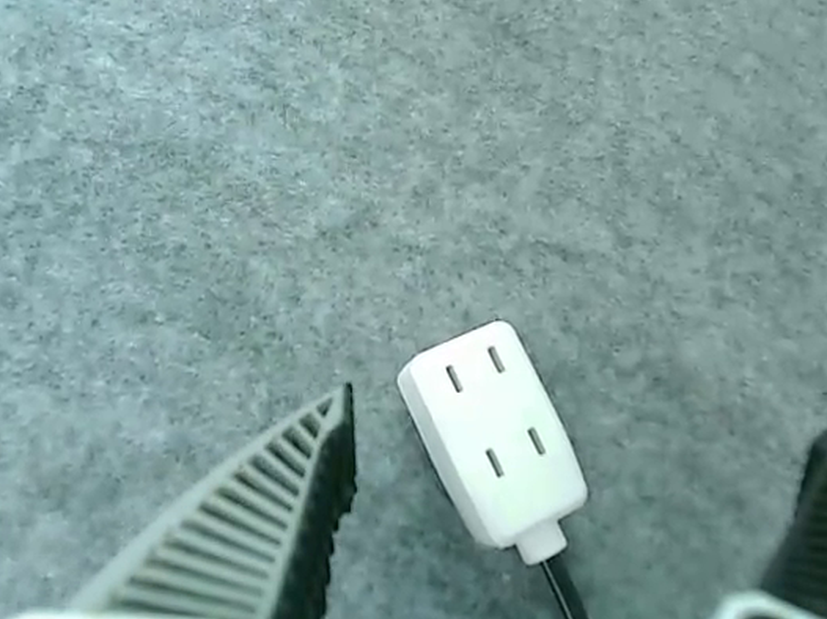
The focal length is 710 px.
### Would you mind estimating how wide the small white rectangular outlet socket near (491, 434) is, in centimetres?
I'd put it at 2.7 centimetres.

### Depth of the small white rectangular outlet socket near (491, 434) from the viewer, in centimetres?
The camera is 14.0 centimetres from the small white rectangular outlet socket near (491, 434).

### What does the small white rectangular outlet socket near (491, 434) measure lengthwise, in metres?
I make the small white rectangular outlet socket near (491, 434) about 0.048 metres.

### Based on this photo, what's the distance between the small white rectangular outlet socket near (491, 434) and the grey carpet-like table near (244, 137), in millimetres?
Somewhere around 86 millimetres.

